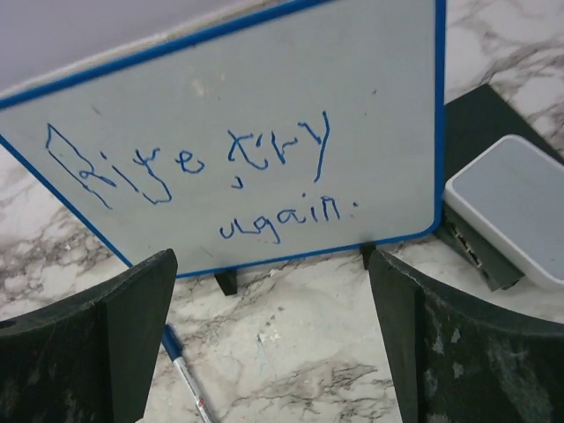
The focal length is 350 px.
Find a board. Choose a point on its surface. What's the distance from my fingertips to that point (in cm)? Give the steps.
Where the fingertips would meet: pixel (271, 259), depth ≈ 14.9 cm
Board: pixel (269, 136), depth ≈ 23.5 cm
Forward = object depth - fingertip depth = 23.5 - 14.9 = 8.6 cm
Right of the fingertips ≈ -0.5 cm
Down from the fingertips ≈ -7.2 cm
Distance = √(forward² + right² + down²) = √(8.6² + (-0.5)² + (-7.2)²) = 11.2 cm
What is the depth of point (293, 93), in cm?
21.3
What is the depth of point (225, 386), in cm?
32.5
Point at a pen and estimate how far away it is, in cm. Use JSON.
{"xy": [171, 343], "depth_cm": 35.0}
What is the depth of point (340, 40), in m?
0.190
